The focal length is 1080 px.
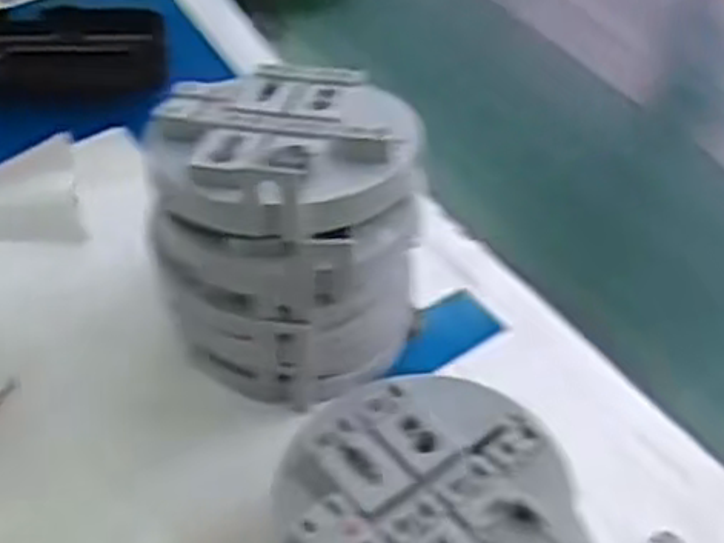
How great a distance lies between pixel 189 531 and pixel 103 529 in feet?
0.109

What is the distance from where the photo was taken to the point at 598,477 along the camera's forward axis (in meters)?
0.451

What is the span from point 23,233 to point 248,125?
16.0 centimetres

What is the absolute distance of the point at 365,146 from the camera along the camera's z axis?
0.392 meters

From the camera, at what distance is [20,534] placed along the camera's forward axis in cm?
40.6

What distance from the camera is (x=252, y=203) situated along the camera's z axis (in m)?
0.369

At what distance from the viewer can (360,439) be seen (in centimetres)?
38.6

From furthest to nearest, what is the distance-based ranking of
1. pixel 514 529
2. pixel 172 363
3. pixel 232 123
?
1. pixel 172 363
2. pixel 232 123
3. pixel 514 529

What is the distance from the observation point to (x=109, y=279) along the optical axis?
49.0cm

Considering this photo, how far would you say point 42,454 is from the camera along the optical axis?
430 millimetres

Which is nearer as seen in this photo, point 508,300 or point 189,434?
point 189,434

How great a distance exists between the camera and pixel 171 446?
1.431ft

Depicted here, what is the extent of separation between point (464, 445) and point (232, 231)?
11.3cm

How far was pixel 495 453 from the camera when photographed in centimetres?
37.9

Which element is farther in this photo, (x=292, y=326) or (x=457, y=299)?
(x=457, y=299)

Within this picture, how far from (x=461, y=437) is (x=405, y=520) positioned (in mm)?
43

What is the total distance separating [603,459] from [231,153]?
0.202 m

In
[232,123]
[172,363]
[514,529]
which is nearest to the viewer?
[514,529]

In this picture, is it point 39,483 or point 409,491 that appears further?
point 39,483

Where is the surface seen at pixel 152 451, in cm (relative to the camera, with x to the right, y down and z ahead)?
(-8.5, 7.3, 43.5)

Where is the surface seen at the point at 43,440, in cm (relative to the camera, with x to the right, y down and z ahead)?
(-12.9, 6.9, 43.3)

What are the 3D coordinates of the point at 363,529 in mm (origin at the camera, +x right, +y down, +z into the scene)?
(0, 87, 362)

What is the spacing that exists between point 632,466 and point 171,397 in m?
0.195
